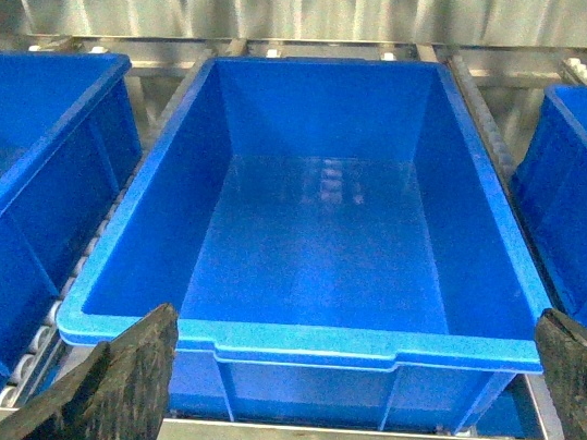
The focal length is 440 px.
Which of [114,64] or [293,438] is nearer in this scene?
[293,438]

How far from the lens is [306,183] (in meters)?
0.703

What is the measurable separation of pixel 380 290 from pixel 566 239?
0.228 meters

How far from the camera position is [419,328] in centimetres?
48.4

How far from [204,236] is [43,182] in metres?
0.205

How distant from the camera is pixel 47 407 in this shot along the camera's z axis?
0.225ft

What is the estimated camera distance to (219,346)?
28.5cm

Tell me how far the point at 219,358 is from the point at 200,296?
246 mm

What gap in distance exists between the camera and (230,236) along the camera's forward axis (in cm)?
61.3

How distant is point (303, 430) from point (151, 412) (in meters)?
0.332

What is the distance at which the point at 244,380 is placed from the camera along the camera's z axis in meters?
0.353

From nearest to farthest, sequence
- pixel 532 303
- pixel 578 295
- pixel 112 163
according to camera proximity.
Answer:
1. pixel 532 303
2. pixel 578 295
3. pixel 112 163

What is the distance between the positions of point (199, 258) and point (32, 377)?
0.729 feet

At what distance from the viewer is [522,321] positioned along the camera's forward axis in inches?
12.32

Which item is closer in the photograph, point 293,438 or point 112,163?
point 293,438

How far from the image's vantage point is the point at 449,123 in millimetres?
550

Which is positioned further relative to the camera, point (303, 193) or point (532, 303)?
point (303, 193)

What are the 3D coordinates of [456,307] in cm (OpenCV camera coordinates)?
(17.5, 9.4, 45.7)

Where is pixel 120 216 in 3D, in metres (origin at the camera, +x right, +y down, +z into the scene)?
(-0.150, -0.003, 0.381)

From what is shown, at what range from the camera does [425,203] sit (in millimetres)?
631

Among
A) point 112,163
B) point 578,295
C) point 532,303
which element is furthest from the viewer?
point 112,163

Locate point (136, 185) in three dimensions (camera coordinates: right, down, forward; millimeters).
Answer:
(-147, -32, 415)

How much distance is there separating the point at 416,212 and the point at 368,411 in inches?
13.41
